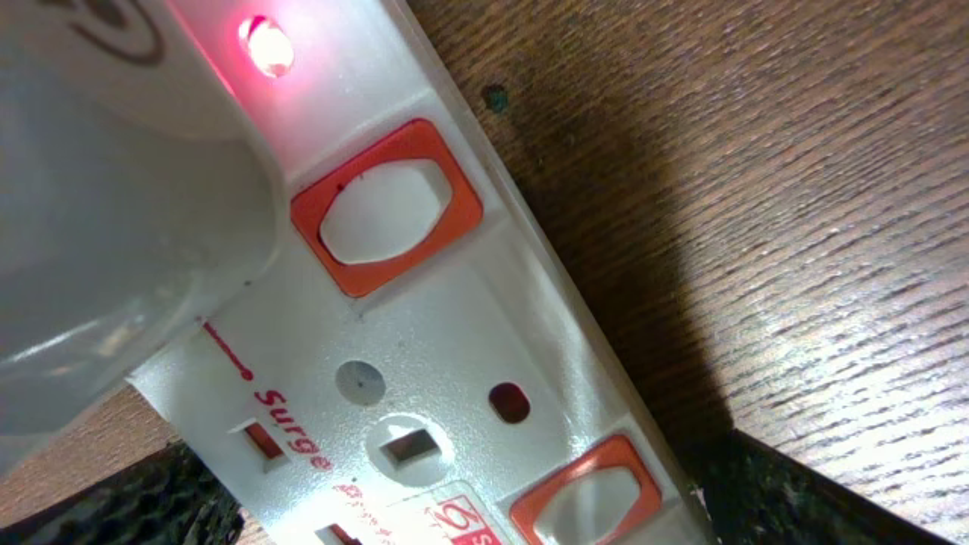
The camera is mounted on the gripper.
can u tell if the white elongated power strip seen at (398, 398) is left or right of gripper left
